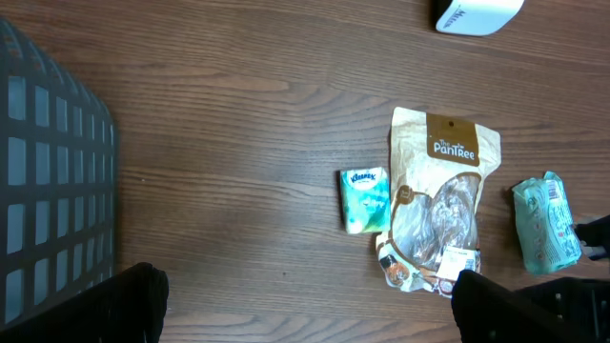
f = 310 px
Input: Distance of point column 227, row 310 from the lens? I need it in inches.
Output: around 14.4in
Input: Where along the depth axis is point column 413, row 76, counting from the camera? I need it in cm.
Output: around 40.8cm
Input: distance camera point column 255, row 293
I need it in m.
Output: around 0.371m
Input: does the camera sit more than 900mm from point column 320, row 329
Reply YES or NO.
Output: NO
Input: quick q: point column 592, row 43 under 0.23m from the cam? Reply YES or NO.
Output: NO
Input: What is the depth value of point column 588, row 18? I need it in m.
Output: around 0.450m
